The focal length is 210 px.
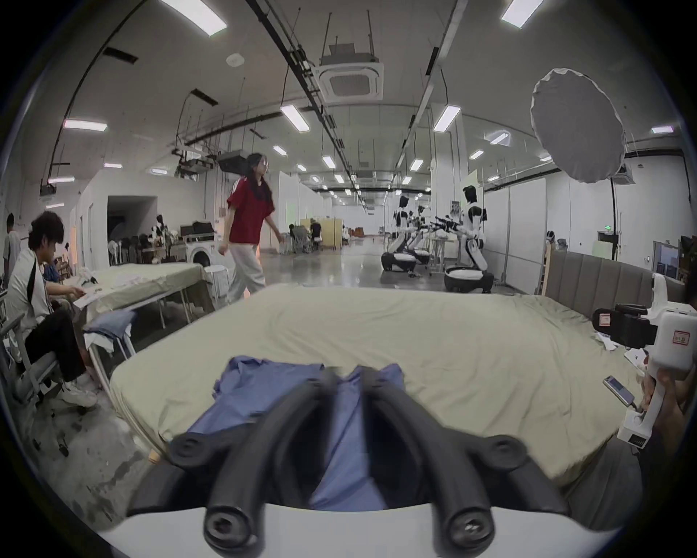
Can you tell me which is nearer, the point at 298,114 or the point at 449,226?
the point at 449,226

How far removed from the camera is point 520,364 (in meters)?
0.430

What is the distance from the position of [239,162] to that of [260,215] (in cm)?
568.4

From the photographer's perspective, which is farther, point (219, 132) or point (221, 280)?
point (219, 132)

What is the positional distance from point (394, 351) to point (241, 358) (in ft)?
1.378

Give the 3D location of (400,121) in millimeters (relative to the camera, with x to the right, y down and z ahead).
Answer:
(1847, -5677, 5846)

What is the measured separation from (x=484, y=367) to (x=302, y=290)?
1.003 m

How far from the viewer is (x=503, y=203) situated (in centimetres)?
295.0

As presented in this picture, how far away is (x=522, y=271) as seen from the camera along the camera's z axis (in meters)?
2.548

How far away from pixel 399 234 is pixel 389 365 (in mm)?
3847

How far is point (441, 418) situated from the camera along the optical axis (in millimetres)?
316

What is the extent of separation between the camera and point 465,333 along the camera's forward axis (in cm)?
65.8

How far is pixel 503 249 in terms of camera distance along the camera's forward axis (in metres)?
3.103

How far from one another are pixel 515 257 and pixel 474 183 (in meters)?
1.561

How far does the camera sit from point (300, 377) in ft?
1.452

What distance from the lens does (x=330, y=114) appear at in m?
5.828

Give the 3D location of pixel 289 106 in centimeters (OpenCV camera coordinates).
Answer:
(-115.8, -340.2, 301.1)

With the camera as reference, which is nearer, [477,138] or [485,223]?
[485,223]

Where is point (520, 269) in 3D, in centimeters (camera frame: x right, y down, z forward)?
(279.0, -17.2, 259.6)

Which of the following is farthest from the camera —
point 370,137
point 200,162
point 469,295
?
point 370,137

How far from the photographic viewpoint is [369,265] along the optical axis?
16.675 ft

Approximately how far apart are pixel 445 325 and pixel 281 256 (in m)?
6.474

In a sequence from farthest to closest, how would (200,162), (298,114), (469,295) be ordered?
(200,162) → (298,114) → (469,295)
